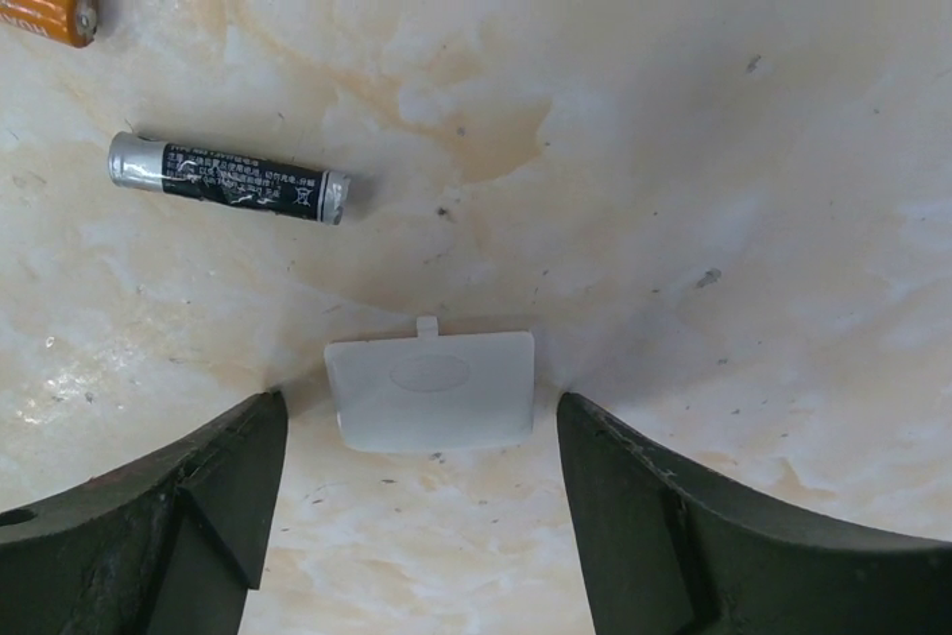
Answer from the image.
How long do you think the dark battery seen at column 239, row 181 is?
4.2 cm.
